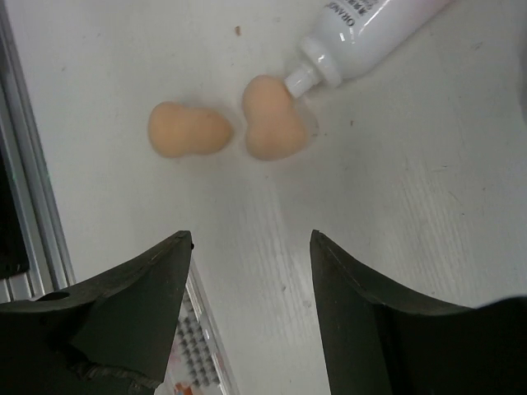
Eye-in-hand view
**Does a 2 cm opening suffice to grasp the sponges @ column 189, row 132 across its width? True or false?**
False

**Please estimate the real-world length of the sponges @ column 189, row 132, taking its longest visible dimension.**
5.7 cm

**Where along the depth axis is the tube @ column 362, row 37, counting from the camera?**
16.8 cm

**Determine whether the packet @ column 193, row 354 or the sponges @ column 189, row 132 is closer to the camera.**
The sponges

